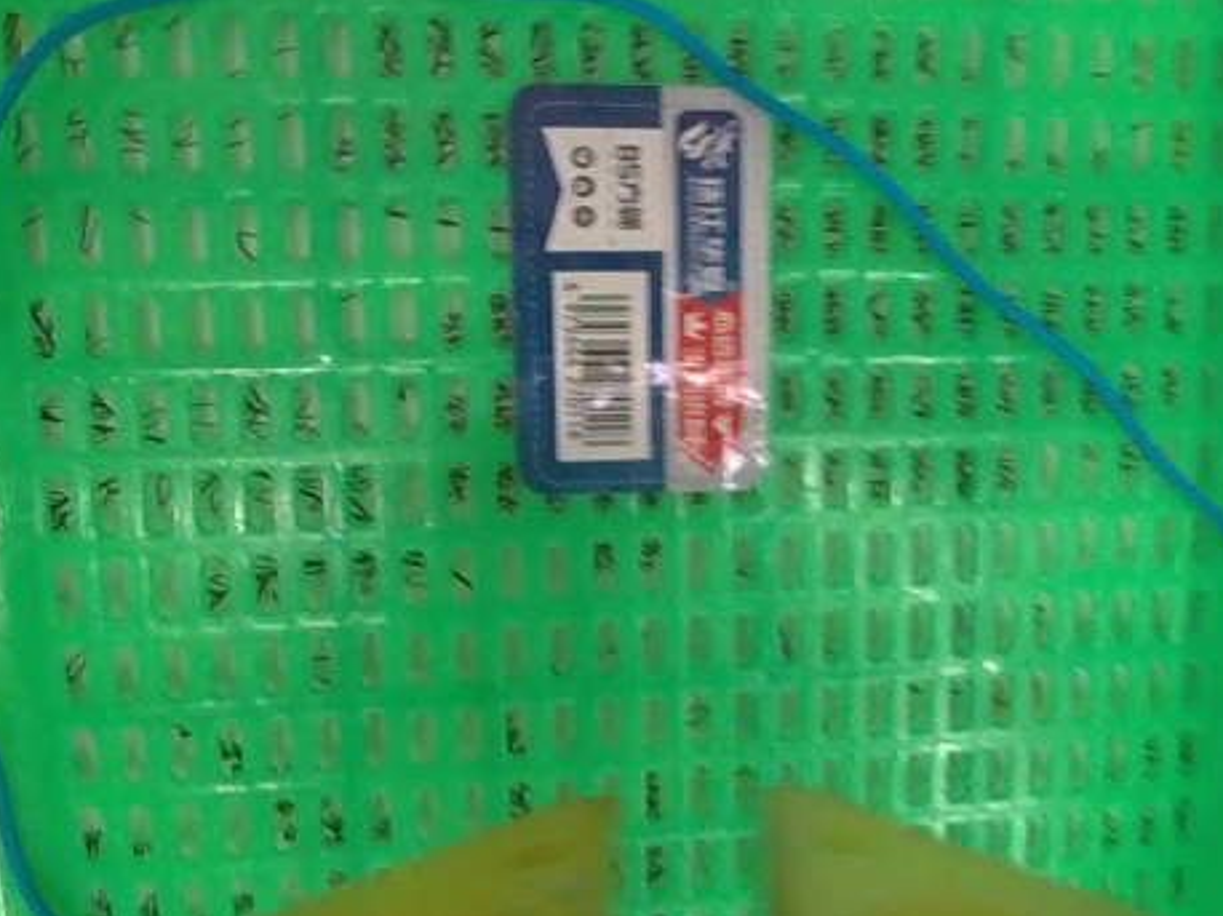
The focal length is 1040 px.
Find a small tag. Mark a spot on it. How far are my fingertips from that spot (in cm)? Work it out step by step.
Where the fingertips would meet: at (691, 844), depth ≈ 9.4 cm
Small tag: at (642, 182), depth ≈ 14.0 cm
Ahead = object depth - fingertip depth = 14.0 - 9.4 = 4.6 cm
Right of the fingertips ≈ -0.6 cm
Down from the fingertips ≈ -7.2 cm
Total distance = √(ahead² + right² + down²) = √(4.6² + (-0.6)² + (-7.2)²) = 8.6 cm
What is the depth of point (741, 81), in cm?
13.9
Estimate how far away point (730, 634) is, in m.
0.153
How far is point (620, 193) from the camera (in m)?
0.139
